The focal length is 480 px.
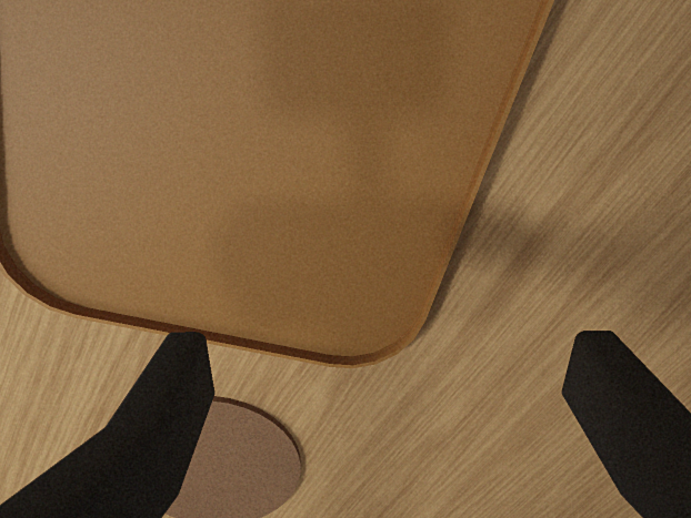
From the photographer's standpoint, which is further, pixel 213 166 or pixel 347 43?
pixel 213 166

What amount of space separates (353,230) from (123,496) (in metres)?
0.15

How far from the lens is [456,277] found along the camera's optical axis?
231mm

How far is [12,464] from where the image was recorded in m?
0.28

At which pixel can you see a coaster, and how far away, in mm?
[238, 467], 280 mm

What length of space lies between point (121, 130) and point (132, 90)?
17mm

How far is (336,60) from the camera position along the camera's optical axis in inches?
7.22

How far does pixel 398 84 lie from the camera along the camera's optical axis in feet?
0.62

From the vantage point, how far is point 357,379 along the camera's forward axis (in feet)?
0.85

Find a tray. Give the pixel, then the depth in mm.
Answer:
(248, 158), 200 mm

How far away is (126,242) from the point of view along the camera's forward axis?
215 millimetres

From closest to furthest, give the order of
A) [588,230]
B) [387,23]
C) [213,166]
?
1. [387,23]
2. [213,166]
3. [588,230]

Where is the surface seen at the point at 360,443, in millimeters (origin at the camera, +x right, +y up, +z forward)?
(9, -107, 279)

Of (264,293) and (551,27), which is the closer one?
(551,27)

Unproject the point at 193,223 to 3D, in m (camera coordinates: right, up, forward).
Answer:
(-0.067, 0.016, 0.212)

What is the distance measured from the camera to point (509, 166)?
0.679ft

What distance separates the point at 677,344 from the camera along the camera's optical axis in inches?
9.92

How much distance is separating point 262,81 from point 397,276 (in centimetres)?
10.4

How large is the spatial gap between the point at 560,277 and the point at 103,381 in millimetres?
240
